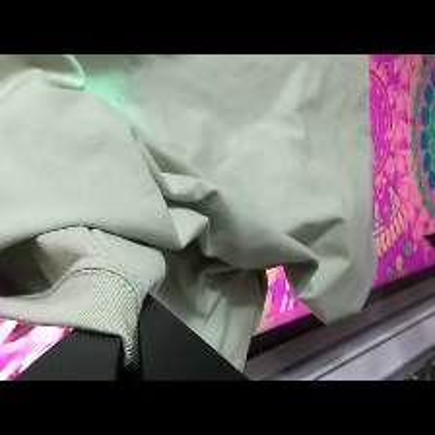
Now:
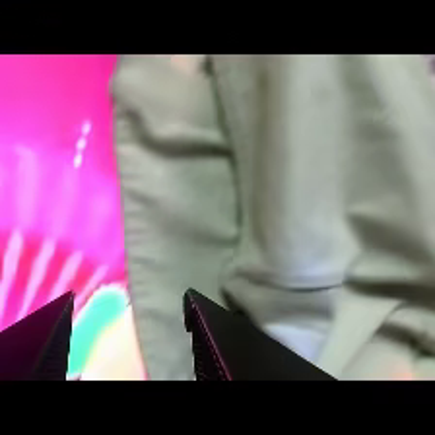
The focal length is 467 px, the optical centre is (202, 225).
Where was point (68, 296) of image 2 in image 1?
on the gripper
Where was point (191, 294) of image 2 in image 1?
on the gripper
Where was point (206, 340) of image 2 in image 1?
on the gripper
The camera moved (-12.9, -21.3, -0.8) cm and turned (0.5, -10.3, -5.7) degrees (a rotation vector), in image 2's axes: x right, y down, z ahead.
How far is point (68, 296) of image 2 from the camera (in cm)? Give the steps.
Same point in image 1: it moves with the camera, so can't triangulate
Estimated depth ~ 15.2 cm
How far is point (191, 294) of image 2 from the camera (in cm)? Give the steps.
Same point in image 1: it moves with the camera, so can't triangulate
Estimated depth ~ 15.8 cm
